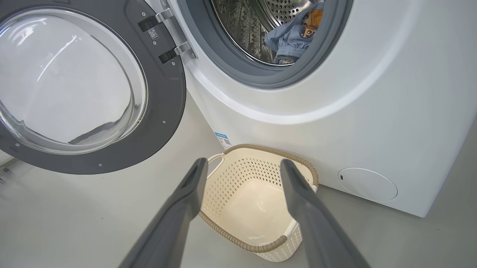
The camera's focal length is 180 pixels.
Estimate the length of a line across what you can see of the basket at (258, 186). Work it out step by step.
Actual span ≈ 22.2 cm
Opposite edges: (241, 247), (270, 148)
Span in the image = √((270 − 241)² + (247 − 148)²) = 103 px
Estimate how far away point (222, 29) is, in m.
0.411
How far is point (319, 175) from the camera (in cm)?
42.2
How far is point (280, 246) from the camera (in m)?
0.317
